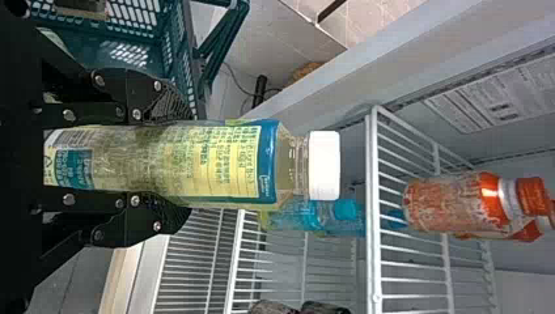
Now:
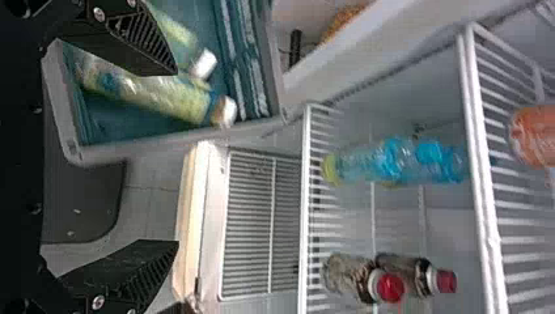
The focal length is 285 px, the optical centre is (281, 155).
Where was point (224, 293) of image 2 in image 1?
out of view
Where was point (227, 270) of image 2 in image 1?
[157, 312]
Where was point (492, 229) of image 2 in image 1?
[377, 285]
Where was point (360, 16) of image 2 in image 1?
[293, 85]
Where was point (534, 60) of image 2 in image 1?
[433, 138]
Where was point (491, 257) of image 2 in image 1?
[374, 310]
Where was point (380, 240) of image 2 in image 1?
[311, 287]
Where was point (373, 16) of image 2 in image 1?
[302, 88]
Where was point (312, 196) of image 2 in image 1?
[245, 242]
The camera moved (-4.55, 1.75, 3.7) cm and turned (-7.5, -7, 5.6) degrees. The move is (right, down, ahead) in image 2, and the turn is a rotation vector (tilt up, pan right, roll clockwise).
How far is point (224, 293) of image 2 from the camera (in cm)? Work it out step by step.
Same point in image 1: out of view, so can't triangulate
Depth ≈ 86.0 cm
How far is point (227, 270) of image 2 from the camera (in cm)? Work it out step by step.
Same point in image 1: (157, 312)
Lens distortion: small
Without the rotation = (157, 312) rotated by (7.5, 7, -5.6) degrees = (215, 270)
Shift in x = 215 - 227 = -12 px
Pixels from centre = 215 - 281 = -66 px
Depth = (focal length · move right - pixels from centre · move ahead) / shift = (285 · (-4.55) - (-66) · 3.7) / (-12) = (-1296.75 - (-244.2)) / (-12) = -1052.55 / (-12) = 87.7 cm
